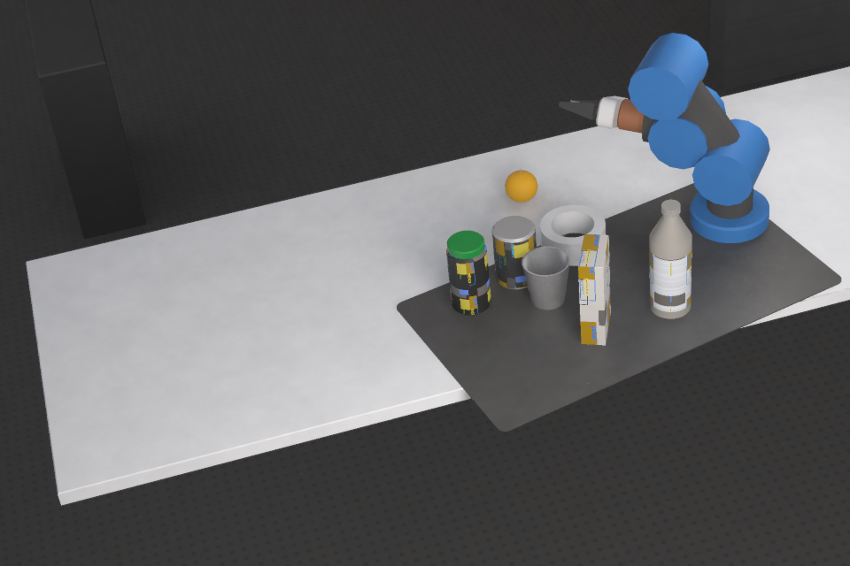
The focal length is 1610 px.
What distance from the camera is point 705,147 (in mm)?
2736

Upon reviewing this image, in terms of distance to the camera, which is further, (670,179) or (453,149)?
(453,149)

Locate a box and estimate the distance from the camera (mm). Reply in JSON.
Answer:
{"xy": [594, 289], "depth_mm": 2568}

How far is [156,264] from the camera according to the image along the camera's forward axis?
2.93 meters

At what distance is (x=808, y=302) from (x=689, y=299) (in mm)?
205

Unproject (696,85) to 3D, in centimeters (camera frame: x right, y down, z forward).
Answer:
(45.6, -33.3, 270.2)

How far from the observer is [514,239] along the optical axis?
2703 mm

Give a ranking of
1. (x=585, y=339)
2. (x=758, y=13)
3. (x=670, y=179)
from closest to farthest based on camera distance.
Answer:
1. (x=585, y=339)
2. (x=670, y=179)
3. (x=758, y=13)

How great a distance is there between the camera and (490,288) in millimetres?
2725

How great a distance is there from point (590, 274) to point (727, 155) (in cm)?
36.1

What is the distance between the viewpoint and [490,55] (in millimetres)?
4666

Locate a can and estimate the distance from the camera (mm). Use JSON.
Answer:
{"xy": [512, 249], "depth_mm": 2713}

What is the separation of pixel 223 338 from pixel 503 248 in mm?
501

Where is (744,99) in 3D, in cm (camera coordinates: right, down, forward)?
(62.9, -36.2, 316.7)

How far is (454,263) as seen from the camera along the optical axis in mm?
2662

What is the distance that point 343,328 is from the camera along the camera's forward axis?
8.983 ft

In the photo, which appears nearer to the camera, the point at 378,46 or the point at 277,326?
the point at 277,326

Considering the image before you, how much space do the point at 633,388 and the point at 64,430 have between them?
1.39 m

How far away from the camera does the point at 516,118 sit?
439.5 cm
